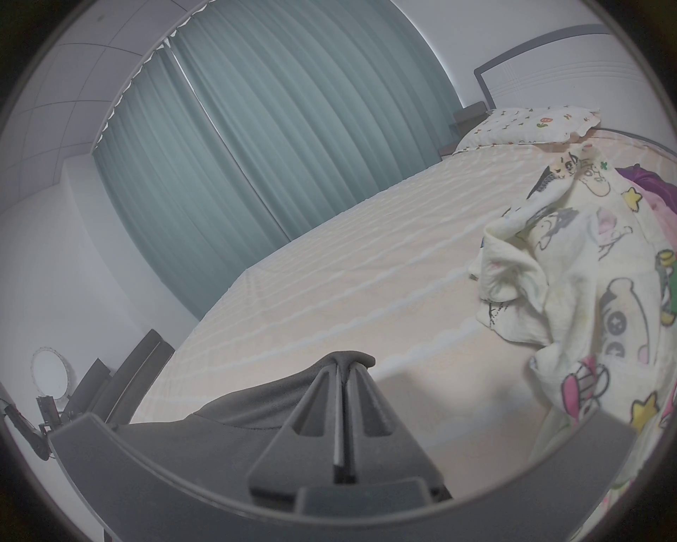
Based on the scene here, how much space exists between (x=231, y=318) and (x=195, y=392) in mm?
275

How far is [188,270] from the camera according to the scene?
5.372ft

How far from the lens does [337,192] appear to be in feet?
4.21

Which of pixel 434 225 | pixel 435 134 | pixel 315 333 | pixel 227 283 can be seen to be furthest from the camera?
pixel 227 283

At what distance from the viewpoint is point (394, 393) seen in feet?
0.46

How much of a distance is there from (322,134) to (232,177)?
0.77 m

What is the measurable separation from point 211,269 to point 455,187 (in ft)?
6.67

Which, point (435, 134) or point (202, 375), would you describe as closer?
point (202, 375)

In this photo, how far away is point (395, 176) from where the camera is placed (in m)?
1.23

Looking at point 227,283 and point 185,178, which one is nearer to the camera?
point 185,178

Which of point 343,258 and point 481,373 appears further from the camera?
point 343,258

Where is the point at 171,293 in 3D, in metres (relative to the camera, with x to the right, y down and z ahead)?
(-2.039, 0.265, 1.749)

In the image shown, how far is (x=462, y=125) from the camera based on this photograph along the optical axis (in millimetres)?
924

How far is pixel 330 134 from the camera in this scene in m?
1.09

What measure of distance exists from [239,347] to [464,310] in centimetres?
40.3

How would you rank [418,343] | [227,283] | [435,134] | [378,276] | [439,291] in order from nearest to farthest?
[418,343]
[439,291]
[378,276]
[435,134]
[227,283]

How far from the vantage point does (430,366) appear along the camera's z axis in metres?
0.14

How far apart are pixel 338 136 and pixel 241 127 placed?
0.72 m

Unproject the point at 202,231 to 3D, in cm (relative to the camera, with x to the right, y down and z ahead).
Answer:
(-125.7, -36.9, 144.5)

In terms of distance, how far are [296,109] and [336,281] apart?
4.397 feet

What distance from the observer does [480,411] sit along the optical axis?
8.9cm

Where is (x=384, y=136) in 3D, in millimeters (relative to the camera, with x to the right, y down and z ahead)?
(334, -956, 1096)

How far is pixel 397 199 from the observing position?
63.7 centimetres
